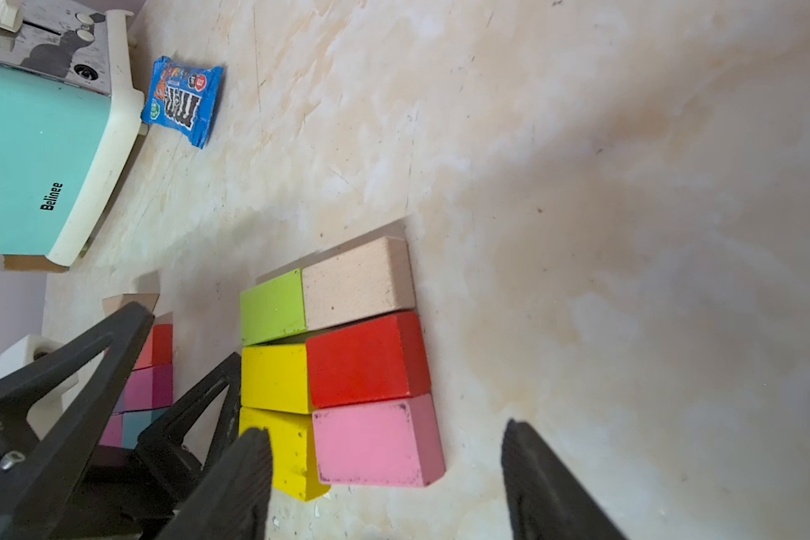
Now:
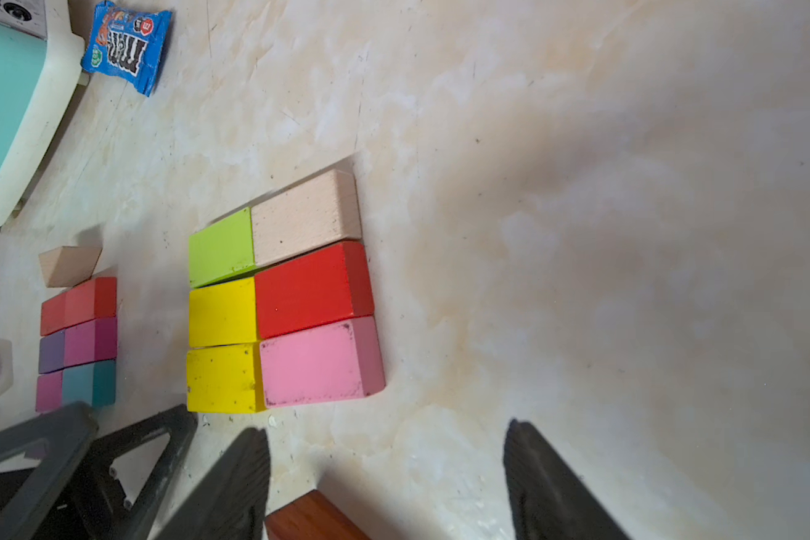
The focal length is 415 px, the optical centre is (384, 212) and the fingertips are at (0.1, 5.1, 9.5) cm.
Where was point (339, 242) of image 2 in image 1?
[392, 313]
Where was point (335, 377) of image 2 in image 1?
[392, 461]
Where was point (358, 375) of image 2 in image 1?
[416, 462]
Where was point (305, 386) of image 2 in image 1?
[360, 466]
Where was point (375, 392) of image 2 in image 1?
[435, 480]
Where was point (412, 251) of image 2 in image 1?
[471, 326]
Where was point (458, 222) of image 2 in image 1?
[521, 298]
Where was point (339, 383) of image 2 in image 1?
[397, 468]
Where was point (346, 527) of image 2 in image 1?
out of view
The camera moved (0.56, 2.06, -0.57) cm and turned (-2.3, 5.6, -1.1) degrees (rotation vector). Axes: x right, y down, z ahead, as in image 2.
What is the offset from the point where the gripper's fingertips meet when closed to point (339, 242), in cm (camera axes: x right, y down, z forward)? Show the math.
In image 1: (392, 313)
Lens distortion: small, but non-square pixels can throw off triangulation
Depth: about 18.6 cm
Right of the camera = (x - centre x) * depth / focal length = (339 - 384) * 18.6 / 415 = -2.0 cm
Down from the camera = (y - centre y) * depth / focal length = (242 - 212) * 18.6 / 415 = 1.3 cm
From the fingertips = (right, down, depth) - fingertips = (-2.0, 1.3, 18.6) - (0.1, 5.1, 9.5) = (-2.1, -3.8, 9.1) cm
Between the fingers? no
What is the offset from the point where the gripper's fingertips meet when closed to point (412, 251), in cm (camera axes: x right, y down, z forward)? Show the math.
In image 1: (471, 326)
Lens distortion: small, but non-square pixels can throw off triangulation
Depth: about 17.5 cm
Right of the camera = (x - centre x) * depth / focal length = (412 - 384) * 17.5 / 415 = 1.2 cm
Down from the camera = (y - centre y) * depth / focal length = (251 - 212) * 17.5 / 415 = 1.6 cm
From the fingertips = (right, down, depth) - fingertips = (1.2, 1.6, 17.5) - (0.1, 5.1, 9.5) = (1.1, -3.5, 8.0) cm
Between the fingers? no
